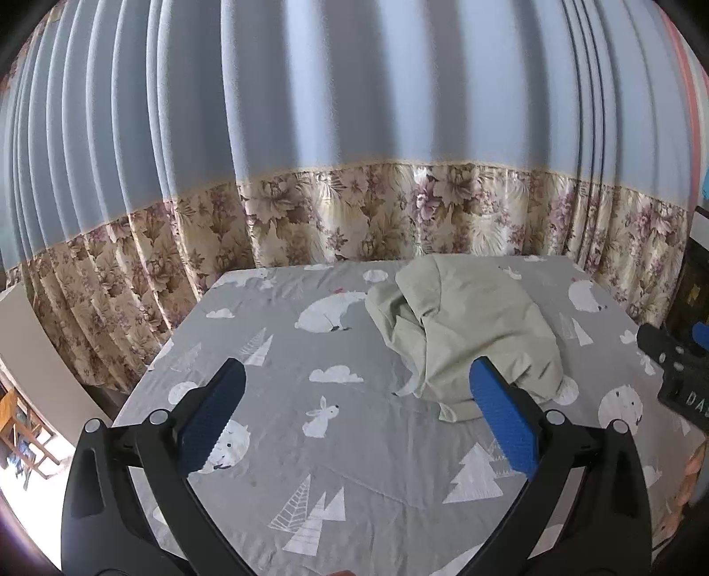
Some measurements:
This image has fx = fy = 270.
1. Measure how much further back the point at (352, 118) is relative to the point at (261, 375).
170 mm
2. Would you say the point at (406, 376) lies more than 830 mm from where the camera is? True or false?
false
3. Can you see a grey animal-print sheet? True or false?
true
